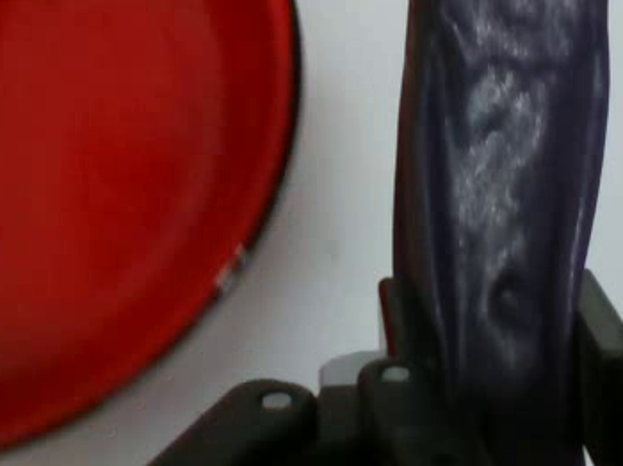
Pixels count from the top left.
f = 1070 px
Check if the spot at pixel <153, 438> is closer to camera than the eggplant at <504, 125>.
no
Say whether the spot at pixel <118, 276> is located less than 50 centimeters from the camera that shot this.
yes
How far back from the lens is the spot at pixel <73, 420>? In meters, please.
0.312
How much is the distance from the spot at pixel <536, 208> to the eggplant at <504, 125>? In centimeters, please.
1.4
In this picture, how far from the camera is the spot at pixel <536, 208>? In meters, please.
0.170
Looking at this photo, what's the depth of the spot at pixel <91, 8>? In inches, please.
14.7
